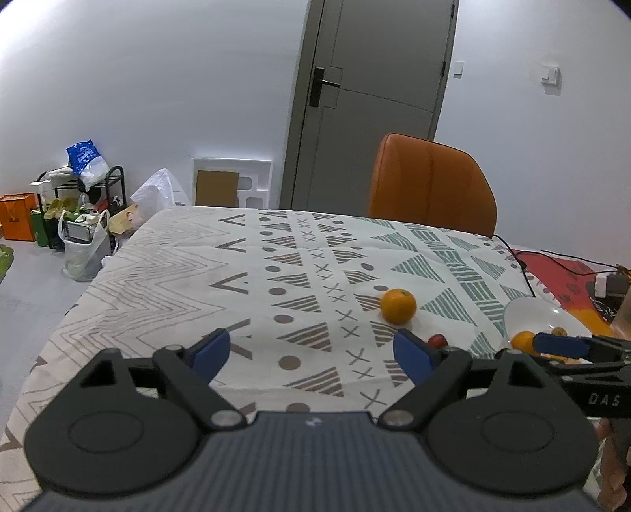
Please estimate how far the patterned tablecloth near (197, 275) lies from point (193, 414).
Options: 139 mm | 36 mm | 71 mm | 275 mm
275 mm
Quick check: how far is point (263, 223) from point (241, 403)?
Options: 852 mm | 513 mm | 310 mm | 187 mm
310 mm
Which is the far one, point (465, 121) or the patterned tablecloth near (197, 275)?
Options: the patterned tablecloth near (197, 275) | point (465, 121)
point (465, 121)
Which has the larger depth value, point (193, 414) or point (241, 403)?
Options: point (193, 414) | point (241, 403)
point (241, 403)
